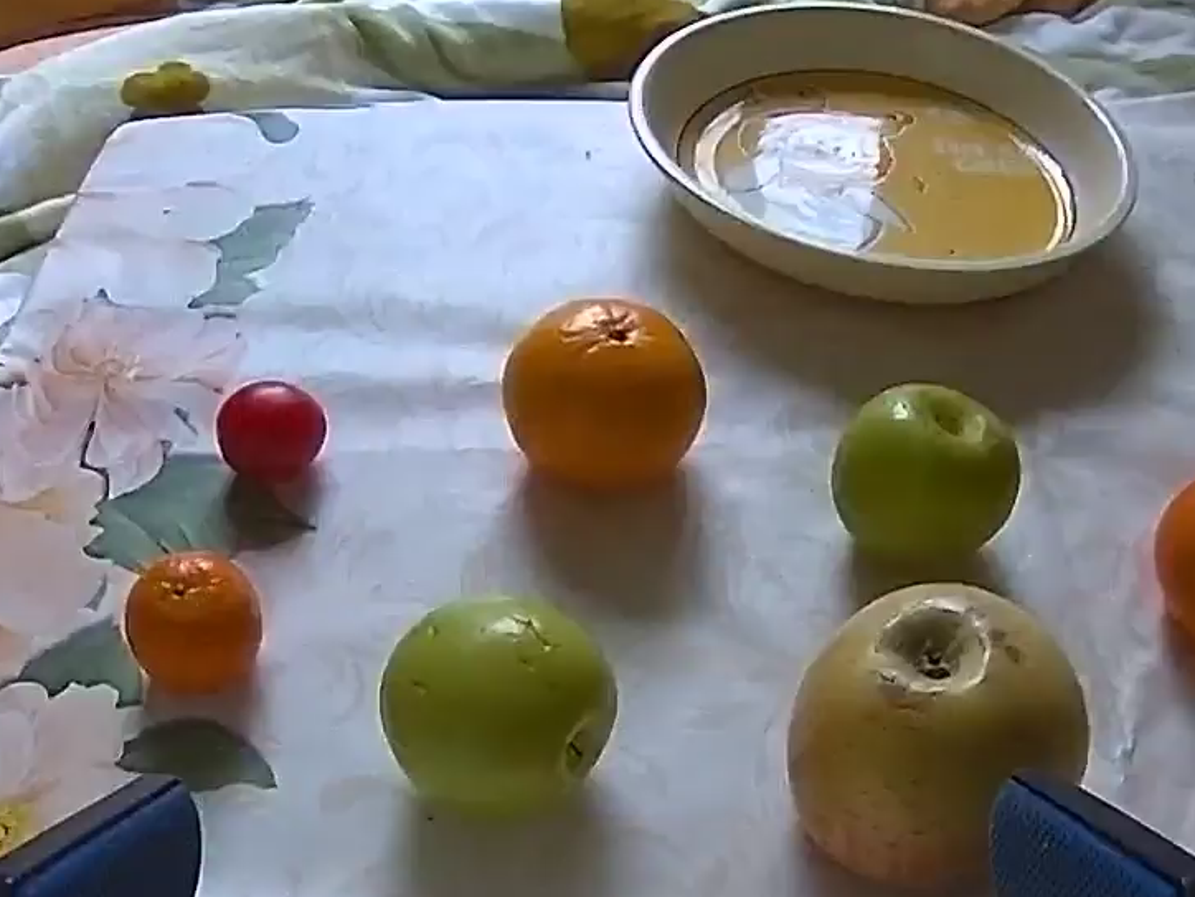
1. Is the green apple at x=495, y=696 or the cherry tomato at x=266, y=428 wider in reality?
green apple
2. Would you say the orange at x=606, y=375 is wider than 1 inch? Return a boolean.
true
3. For the green apple to reach the cherry tomato at x=266, y=428, which vertical direction in the image does it need to move?
up
